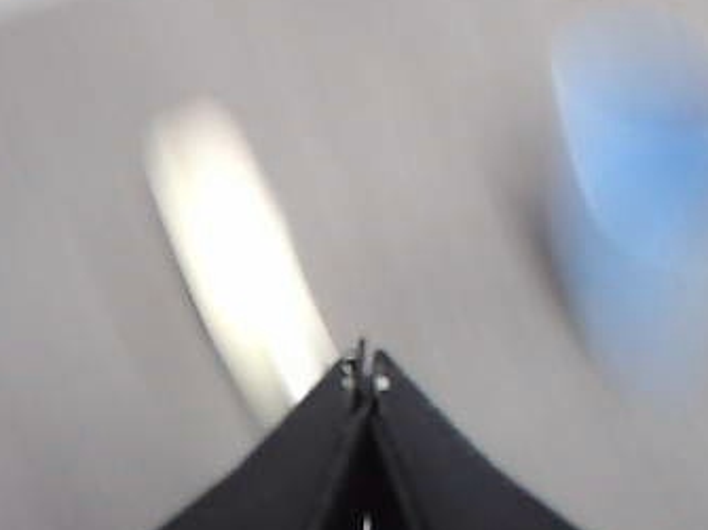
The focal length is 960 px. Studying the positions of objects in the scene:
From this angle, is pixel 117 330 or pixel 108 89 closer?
pixel 117 330

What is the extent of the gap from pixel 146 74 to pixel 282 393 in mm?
282

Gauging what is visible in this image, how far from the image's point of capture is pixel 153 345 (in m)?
0.50

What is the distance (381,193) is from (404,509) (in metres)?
0.49

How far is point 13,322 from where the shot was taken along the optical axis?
507 mm

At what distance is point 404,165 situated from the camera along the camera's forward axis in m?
0.59

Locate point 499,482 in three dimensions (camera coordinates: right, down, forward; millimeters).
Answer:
(14, 21, 95)

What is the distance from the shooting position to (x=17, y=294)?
1.705 ft

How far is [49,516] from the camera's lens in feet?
1.42

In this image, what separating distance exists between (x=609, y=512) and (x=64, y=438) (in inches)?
9.88

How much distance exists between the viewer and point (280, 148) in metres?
0.60

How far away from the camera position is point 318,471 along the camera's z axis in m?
0.10

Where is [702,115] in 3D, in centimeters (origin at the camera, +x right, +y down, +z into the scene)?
(16.5, -7.1, 45.0)

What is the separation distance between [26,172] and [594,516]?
0.38 metres

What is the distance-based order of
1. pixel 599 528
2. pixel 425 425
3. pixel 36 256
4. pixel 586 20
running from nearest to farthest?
1. pixel 425 425
2. pixel 599 528
3. pixel 36 256
4. pixel 586 20

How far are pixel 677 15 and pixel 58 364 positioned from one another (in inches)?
19.42

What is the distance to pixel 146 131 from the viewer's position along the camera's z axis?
0.61m

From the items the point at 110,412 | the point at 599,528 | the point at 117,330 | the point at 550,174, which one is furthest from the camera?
the point at 550,174

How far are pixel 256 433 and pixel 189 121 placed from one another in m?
0.24

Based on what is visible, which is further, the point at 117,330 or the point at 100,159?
the point at 100,159

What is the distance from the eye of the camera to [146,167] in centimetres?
59.0

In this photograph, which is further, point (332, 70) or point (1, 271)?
point (332, 70)

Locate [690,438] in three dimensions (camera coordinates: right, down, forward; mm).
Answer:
(158, 81, 458)
